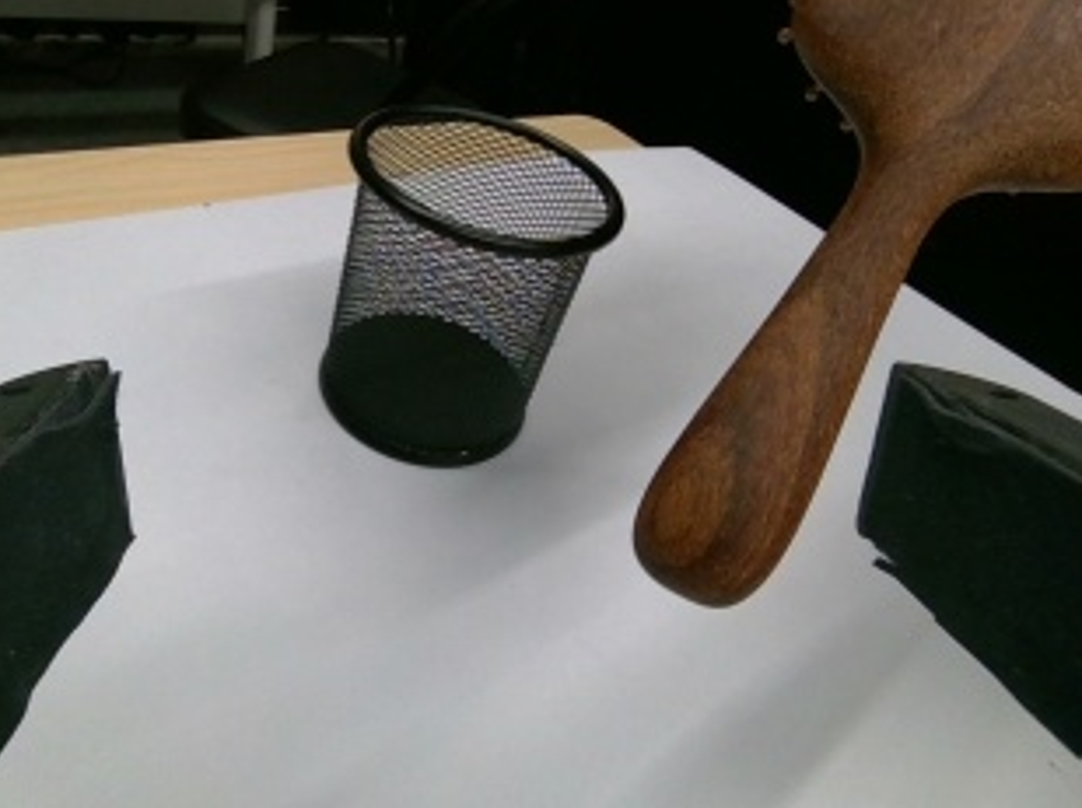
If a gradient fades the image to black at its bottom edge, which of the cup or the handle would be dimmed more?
the handle

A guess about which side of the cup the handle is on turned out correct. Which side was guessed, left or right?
right

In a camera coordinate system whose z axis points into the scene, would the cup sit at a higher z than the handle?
yes

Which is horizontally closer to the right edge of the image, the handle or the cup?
the handle

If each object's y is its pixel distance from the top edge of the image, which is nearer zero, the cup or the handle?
the cup

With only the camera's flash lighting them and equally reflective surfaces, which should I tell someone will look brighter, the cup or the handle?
the handle

